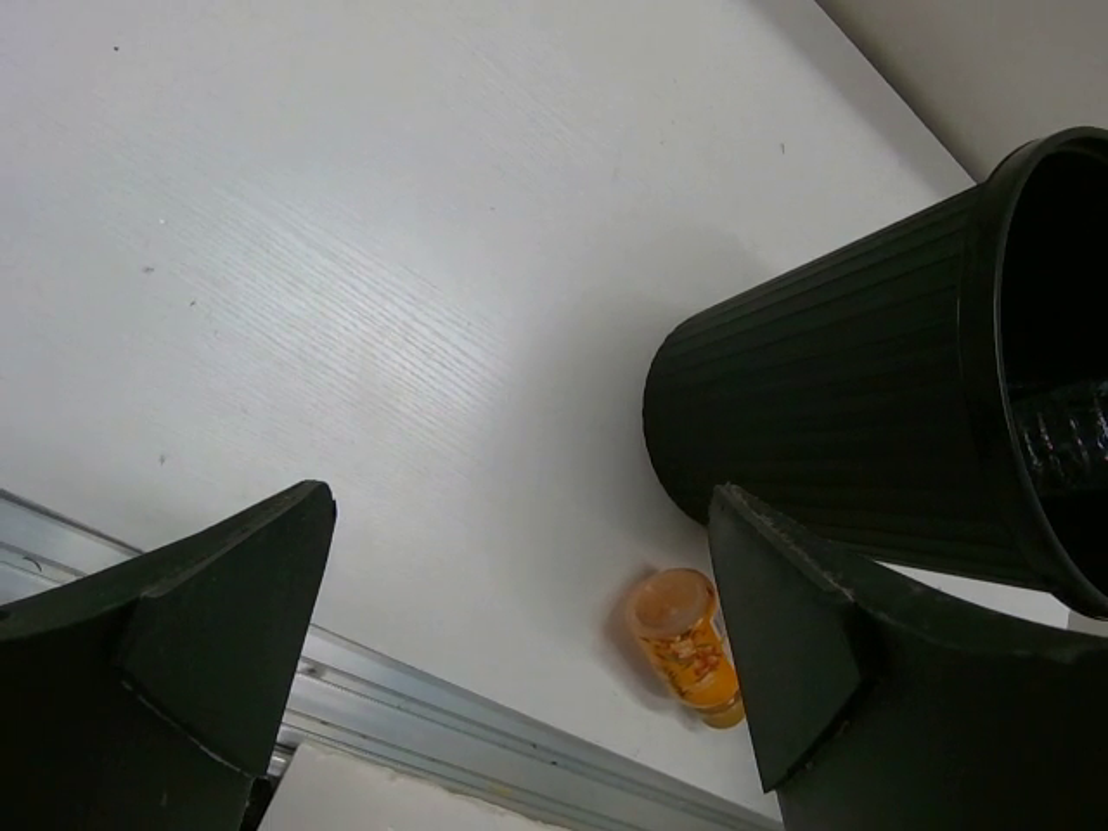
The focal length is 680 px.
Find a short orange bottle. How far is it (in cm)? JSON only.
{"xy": [676, 618], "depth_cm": 43.7}
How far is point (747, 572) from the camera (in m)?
0.121
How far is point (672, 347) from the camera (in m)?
0.502
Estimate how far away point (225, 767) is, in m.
0.103
